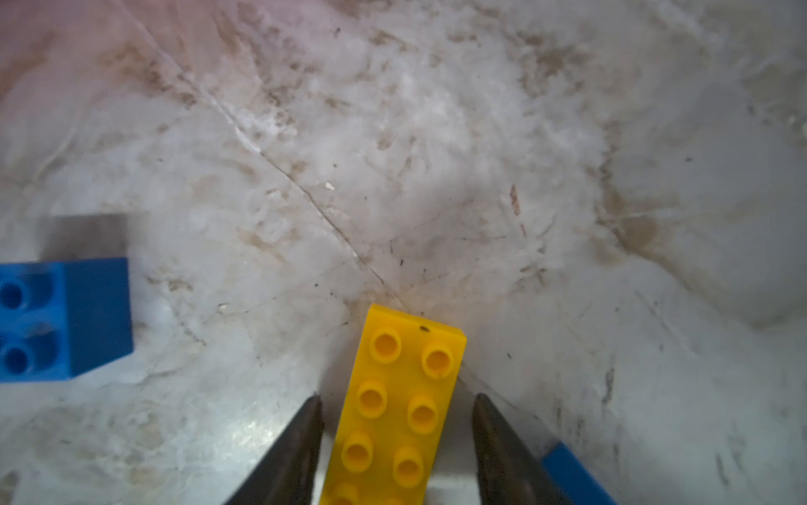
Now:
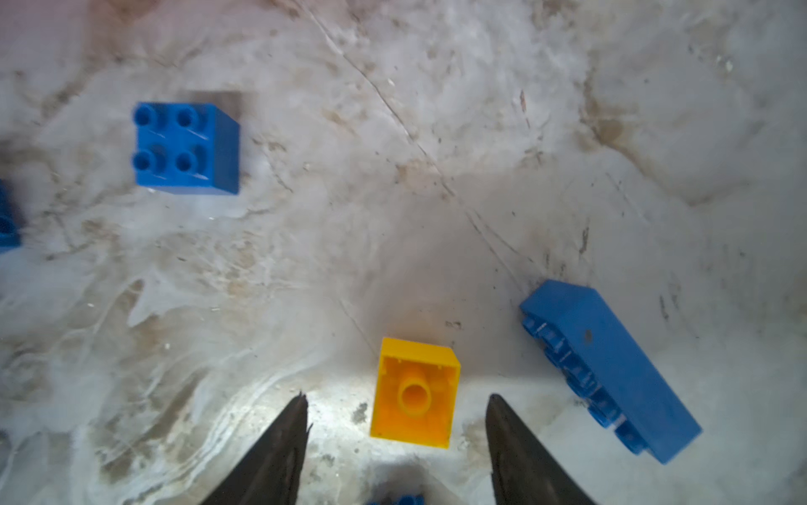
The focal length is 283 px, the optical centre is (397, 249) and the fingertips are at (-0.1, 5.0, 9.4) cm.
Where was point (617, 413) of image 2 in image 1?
out of view
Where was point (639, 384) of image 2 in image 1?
out of view
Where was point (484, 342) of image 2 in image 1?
out of view
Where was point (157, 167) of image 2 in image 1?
out of view
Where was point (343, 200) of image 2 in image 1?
[275, 352]
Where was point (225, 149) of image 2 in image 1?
[104, 301]
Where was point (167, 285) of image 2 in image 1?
[50, 476]
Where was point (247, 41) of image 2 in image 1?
[128, 143]
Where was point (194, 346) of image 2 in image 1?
out of view
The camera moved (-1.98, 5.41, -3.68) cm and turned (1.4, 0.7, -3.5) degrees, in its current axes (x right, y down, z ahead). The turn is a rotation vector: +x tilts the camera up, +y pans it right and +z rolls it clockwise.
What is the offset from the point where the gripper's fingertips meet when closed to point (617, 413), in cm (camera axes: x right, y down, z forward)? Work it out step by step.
Same point in image 1: out of view, so can't triangulate
Depth ≈ 10.5 cm
Right of the camera ≈ 8.2 cm
Down from the camera ≈ 5.7 cm
Offset = (right, down, depth) - fingertips = (8.2, 5.7, 10.5) - (-0.1, 5.0, 9.4) = (8.3, 0.7, 1.1) cm
Would the fingertips close on that exact spot? no
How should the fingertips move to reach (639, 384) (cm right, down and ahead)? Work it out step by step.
Same point in image 1: out of view, so can't triangulate
Depth ≈ 10.1 cm
Right of the camera ≈ 8.7 cm
Down from the camera ≈ 4.5 cm
Offset = (right, down, depth) - fingertips = (8.7, 4.5, 10.1) - (-0.1, 5.0, 9.4) = (8.8, -0.5, 0.7) cm
Would the fingertips close on that exact spot? no
